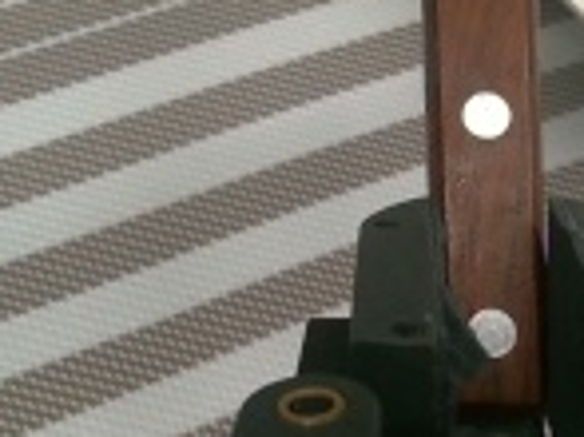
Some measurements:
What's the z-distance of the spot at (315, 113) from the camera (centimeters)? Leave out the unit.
19.1
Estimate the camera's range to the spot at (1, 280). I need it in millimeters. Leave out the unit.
180
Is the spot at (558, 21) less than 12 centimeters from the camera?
no
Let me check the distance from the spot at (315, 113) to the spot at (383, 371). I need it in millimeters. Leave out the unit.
121
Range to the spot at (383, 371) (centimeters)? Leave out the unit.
7.6
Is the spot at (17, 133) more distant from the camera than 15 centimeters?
yes
